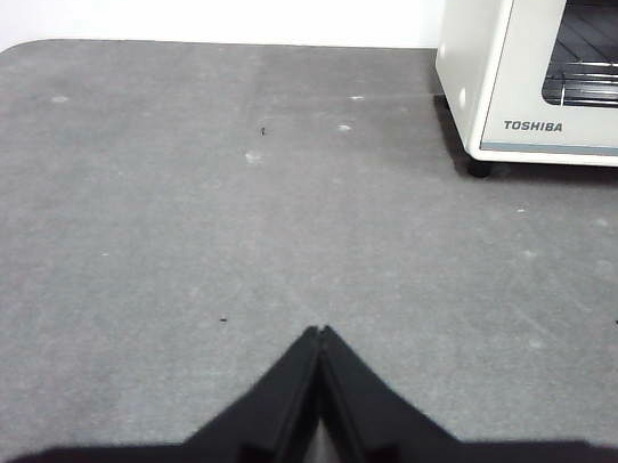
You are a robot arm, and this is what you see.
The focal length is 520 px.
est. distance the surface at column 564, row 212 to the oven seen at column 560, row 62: 10.3 centimeters.
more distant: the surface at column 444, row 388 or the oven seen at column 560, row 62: The oven seen at column 560, row 62.
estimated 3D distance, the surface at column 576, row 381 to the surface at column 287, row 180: 23.7 centimeters.
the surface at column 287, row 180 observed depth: 39.8 centimeters.
